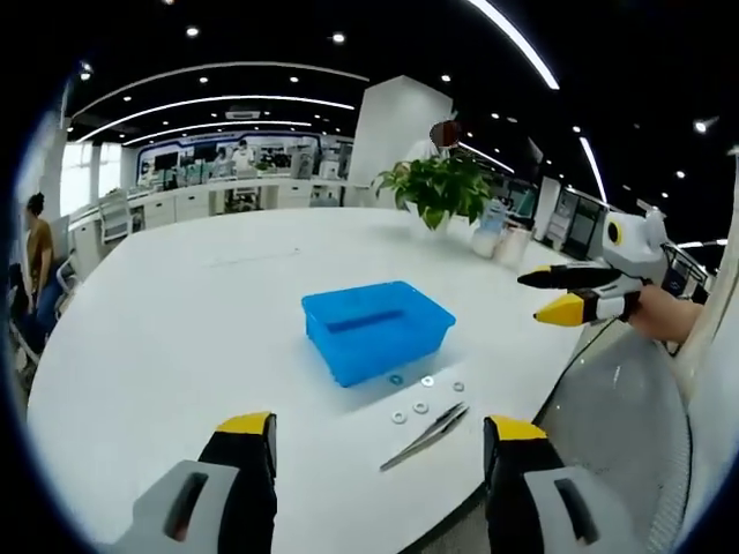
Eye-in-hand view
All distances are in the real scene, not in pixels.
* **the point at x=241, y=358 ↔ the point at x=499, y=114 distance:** 445.9 cm
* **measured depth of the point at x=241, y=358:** 25.1 cm
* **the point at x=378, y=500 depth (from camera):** 14.6 cm
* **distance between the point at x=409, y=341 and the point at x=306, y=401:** 12.9 cm
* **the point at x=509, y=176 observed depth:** 403.7 cm
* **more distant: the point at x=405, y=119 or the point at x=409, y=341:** The point at x=405, y=119
